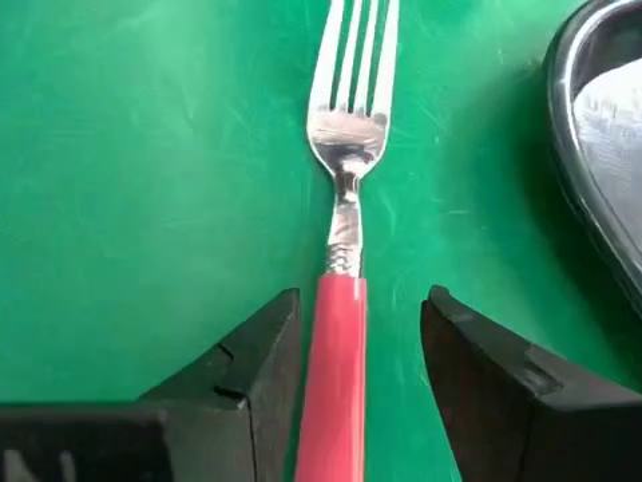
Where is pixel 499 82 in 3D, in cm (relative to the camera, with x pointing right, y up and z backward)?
(6.5, 5.8, -15.8)

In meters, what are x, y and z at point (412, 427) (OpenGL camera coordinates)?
(0.025, -0.051, -0.118)

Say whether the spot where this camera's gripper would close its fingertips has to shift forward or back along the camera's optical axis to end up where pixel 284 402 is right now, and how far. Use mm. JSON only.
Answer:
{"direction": "back", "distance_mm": 26}

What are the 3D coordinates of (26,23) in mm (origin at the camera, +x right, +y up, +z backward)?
(-92, 68, -136)

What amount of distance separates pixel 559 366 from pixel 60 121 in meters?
0.140

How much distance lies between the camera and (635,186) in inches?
6.06

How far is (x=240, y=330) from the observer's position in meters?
0.083

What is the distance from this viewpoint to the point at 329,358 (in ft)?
0.370

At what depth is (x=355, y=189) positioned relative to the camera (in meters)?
0.133

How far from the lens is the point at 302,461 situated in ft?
0.350

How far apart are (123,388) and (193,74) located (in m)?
0.096

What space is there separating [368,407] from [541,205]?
0.088 meters

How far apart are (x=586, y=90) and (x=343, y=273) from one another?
122 millimetres

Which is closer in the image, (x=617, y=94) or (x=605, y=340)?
(x=605, y=340)

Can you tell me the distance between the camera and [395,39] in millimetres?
154

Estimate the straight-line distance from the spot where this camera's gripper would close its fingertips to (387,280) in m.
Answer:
0.023

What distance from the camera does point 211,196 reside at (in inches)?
5.08

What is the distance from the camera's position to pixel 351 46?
0.494 feet

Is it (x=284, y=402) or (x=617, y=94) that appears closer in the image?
(x=284, y=402)

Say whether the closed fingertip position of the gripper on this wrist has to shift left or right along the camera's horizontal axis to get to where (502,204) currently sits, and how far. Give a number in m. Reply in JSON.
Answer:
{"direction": "right", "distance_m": 0.048}

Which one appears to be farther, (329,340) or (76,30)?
(76,30)

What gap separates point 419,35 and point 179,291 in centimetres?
12.3

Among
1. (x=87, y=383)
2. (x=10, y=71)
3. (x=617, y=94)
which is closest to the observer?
(x=87, y=383)

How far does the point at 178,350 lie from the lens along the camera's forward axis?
116 mm

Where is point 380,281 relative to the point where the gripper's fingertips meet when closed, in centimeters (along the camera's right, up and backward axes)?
(0.5, 0.6, -2.0)

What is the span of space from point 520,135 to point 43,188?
0.500 ft

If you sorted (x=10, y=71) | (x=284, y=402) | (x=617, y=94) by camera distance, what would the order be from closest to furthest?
(x=284, y=402) → (x=10, y=71) → (x=617, y=94)
